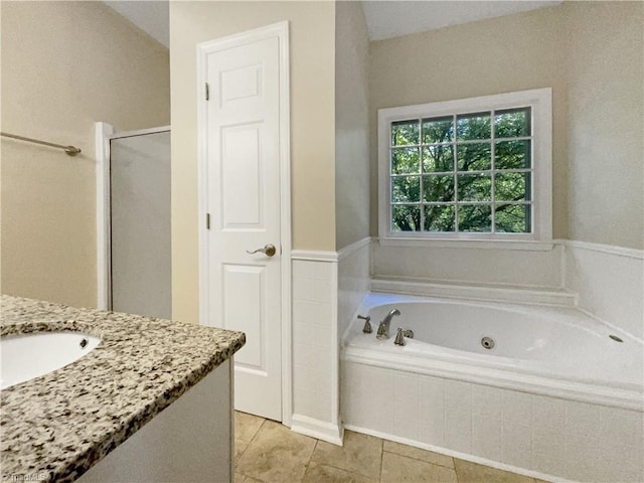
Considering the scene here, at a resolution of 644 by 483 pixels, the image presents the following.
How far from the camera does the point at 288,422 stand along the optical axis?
5.00ft

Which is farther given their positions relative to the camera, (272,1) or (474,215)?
(474,215)

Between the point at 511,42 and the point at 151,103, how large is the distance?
2.89 m

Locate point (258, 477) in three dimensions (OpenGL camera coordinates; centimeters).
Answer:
(-28, -103, -124)

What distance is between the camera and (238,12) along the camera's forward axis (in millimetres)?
1543

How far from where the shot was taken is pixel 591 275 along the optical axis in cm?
179

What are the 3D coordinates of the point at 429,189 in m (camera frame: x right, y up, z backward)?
(0.90, 0.44, -2.40)

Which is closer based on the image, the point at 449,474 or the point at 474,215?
the point at 449,474

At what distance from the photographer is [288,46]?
4.74 ft

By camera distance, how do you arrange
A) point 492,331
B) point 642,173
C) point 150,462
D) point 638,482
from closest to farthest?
point 150,462 < point 638,482 < point 642,173 < point 492,331

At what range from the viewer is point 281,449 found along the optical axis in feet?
4.55

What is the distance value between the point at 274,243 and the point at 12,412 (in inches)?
46.6

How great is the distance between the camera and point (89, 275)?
2068mm

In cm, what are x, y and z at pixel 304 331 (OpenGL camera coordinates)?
(-9, -47, -149)

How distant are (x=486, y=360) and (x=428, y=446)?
1.66 ft

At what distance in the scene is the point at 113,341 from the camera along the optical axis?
0.57m

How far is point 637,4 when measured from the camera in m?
1.41

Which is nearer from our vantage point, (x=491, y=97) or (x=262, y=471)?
(x=262, y=471)

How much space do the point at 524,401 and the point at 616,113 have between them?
1.61 metres

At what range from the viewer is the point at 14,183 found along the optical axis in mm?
1663

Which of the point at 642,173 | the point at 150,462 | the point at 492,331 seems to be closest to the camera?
the point at 150,462

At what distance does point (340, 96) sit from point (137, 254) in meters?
1.77

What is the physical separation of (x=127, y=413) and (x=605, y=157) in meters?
2.37
